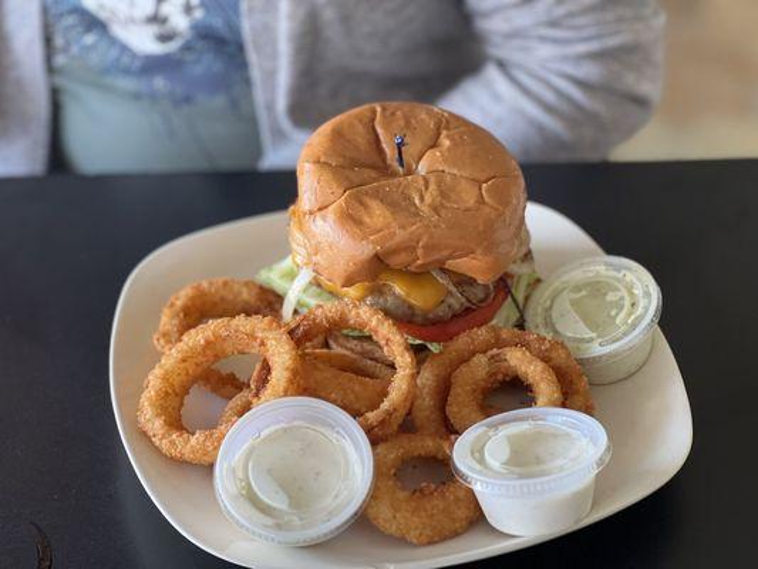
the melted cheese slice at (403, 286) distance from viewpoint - 72.2 cm
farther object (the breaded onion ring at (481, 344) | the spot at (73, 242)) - the spot at (73, 242)
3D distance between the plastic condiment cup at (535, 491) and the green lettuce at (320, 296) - 17.7 cm
